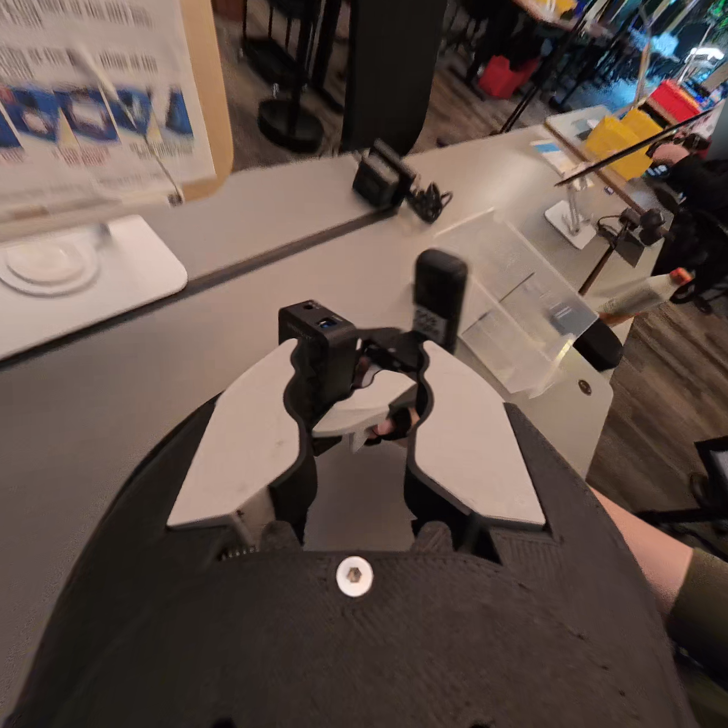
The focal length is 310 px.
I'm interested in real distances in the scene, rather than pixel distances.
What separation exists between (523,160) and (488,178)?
336 mm

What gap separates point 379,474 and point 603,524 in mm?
333

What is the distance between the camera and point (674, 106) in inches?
102.07

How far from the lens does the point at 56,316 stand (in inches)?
12.41

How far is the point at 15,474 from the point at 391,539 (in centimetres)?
35.4

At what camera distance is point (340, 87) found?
2.282m

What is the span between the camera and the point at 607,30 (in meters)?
3.938

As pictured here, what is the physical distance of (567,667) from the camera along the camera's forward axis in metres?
0.041

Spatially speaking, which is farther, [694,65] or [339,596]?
[694,65]

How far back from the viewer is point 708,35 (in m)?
3.908

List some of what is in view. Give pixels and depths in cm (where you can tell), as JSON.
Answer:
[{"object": "clear acrylic stand", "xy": [512, 275]}, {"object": "hub", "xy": [319, 346], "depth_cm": 17.7}, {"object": "instruction board", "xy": [98, 118], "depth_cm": 21.8}, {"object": "black power adapter", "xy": [378, 181], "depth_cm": 57.6}, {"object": "grey table", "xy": [98, 394], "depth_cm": 30.3}]

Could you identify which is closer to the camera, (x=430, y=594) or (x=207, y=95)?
(x=430, y=594)

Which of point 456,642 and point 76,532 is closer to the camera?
point 456,642

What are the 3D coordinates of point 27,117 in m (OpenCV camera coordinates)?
(-0.214, -0.157, 0.195)

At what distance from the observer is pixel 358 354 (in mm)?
268

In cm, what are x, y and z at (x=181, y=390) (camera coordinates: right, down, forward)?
(-19.9, 2.9, 33.4)

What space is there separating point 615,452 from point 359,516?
6.255 feet

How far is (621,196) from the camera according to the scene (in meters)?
1.380
